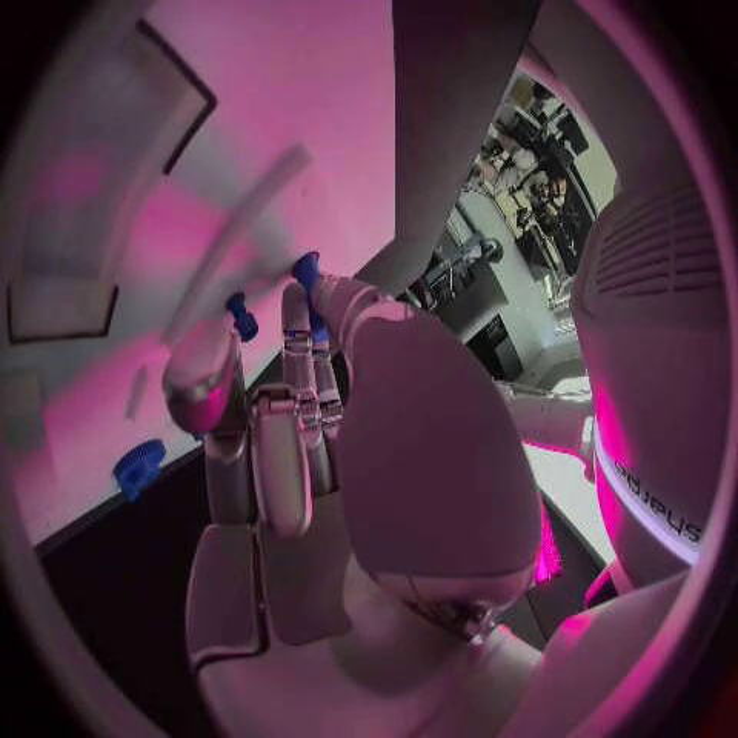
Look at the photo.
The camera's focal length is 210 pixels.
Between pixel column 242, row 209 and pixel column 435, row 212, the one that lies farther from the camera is pixel column 435, row 212.
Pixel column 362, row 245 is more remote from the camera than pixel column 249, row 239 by 0.100 m.
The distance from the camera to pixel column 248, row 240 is 0.081 m.
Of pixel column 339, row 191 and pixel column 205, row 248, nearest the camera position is pixel column 205, row 248.
